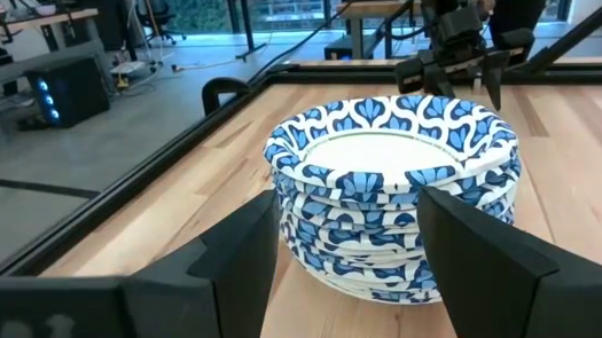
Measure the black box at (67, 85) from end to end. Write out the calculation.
Physical size ≈ 49.8 cm
Edges: (58, 62), (82, 119)
Size in pixels = √((82 - 58)² + (119 - 62)²) = 62 px
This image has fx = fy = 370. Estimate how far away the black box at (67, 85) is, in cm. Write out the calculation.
Distance from the camera = focal length · physical size / size in pixels = 370 · 49.8 / 62 = 297.2 cm
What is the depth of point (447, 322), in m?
0.257
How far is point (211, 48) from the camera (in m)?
4.571
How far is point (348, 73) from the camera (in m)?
0.779
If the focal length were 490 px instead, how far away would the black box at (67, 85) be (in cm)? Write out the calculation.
Distance from the camera = focal length · physical size / size in pixels = 490 · 49.8 / 62 = 393.6 cm
